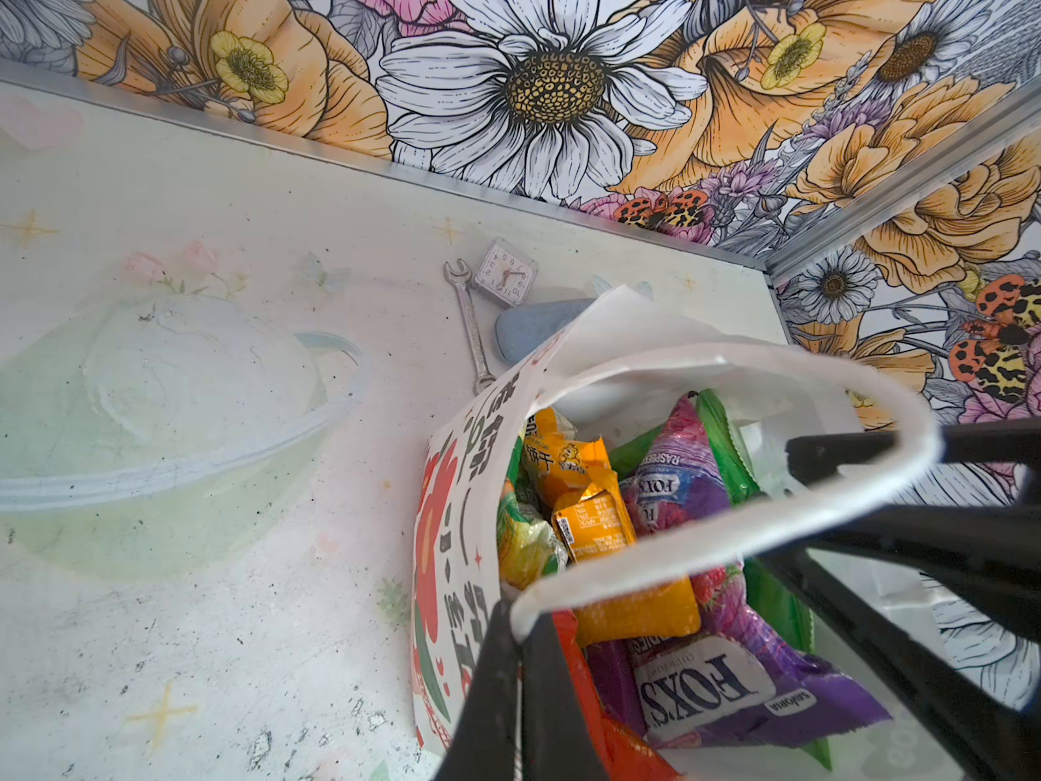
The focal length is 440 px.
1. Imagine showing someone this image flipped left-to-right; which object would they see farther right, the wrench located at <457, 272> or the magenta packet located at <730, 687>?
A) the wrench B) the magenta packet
A
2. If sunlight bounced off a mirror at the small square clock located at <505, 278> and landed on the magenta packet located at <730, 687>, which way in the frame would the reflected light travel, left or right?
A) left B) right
B
